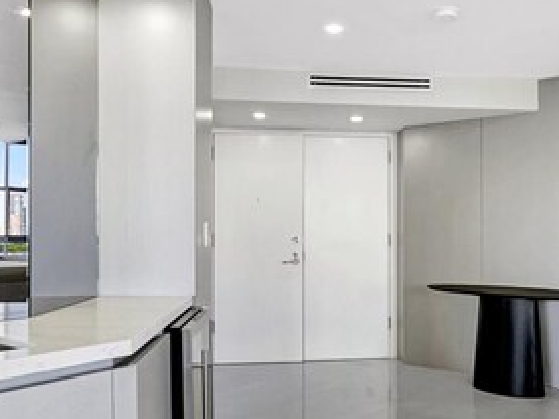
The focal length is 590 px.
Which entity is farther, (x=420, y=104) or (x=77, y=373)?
(x=420, y=104)

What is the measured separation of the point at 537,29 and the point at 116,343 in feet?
10.2

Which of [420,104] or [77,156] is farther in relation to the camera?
[420,104]

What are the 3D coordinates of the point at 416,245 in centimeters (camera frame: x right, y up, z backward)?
(130, -35, -543)

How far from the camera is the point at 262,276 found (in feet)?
18.1

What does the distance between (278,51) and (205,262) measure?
175cm

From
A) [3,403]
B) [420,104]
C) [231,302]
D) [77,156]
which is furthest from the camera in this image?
[231,302]

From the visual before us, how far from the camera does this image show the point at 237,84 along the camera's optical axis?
4514 millimetres

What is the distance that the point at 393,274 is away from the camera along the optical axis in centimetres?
564

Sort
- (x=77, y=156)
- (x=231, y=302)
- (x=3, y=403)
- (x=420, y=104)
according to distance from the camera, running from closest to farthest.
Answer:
(x=3, y=403) → (x=77, y=156) → (x=420, y=104) → (x=231, y=302)

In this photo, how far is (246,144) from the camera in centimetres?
553

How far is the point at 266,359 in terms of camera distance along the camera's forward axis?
5.49 meters

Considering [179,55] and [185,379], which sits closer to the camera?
[185,379]

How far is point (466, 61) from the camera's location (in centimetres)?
419

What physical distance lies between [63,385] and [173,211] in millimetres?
1227

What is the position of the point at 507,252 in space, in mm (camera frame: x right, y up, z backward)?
(1932, -360, -4768)

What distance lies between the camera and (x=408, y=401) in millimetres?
4136

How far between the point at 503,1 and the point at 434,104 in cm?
151

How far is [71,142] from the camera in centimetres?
259

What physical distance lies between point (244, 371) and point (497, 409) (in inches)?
88.2

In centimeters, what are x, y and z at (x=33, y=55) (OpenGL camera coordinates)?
(-92, 58, -240)

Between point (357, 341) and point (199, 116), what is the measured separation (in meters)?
3.44

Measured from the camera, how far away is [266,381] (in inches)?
189
